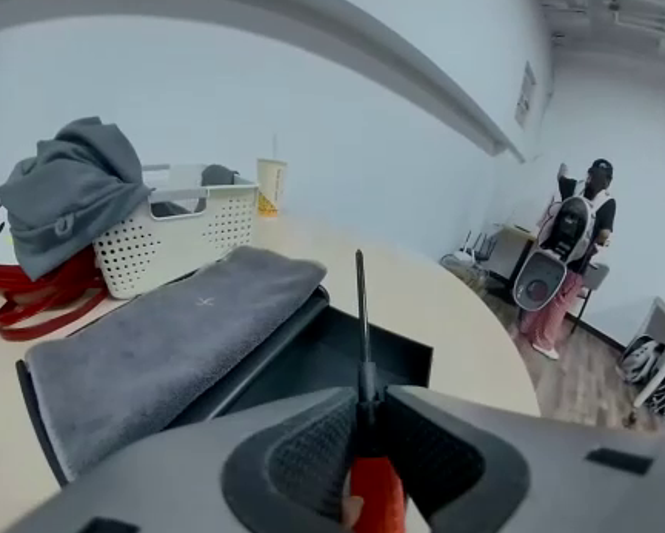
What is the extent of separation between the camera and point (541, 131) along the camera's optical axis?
173.5 cm

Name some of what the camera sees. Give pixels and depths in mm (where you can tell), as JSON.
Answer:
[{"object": "open dark box", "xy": [342, 356], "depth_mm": 244}, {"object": "red handle", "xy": [377, 518]}]

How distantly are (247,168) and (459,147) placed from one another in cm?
140.0

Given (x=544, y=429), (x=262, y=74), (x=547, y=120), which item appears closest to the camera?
(x=544, y=429)

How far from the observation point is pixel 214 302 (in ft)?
0.622

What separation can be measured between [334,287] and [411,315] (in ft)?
0.446

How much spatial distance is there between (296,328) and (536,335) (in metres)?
2.127

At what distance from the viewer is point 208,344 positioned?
148mm

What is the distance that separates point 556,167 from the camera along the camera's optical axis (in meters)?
1.694

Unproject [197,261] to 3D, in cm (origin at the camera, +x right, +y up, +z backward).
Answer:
(-20.1, 0.8, -33.0)

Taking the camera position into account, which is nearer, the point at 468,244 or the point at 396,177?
the point at 396,177

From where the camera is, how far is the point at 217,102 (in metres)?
0.640

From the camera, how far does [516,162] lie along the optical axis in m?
1.853

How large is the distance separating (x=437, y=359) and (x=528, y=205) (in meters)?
2.811

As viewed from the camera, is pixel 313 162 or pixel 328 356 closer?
pixel 328 356

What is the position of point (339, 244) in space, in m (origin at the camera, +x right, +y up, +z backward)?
(0.017, 0.056, -0.575)

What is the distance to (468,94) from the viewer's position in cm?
98.7

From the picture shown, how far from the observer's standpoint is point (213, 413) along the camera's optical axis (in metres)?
0.119
